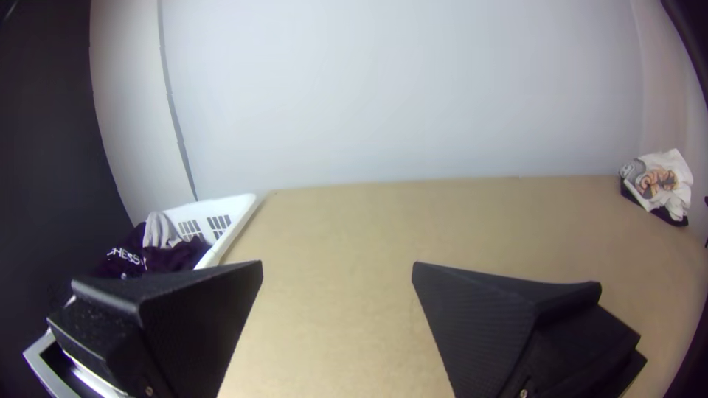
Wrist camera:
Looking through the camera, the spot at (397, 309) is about 26 cm away.
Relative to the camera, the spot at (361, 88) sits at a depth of 59 cm.
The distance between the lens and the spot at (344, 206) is 50 cm.
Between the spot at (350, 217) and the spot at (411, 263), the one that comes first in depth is the spot at (411, 263).
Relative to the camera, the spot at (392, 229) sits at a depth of 40 cm.
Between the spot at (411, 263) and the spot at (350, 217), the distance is 16 cm.
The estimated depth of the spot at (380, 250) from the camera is 36 cm.
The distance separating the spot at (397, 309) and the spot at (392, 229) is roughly 16 cm.
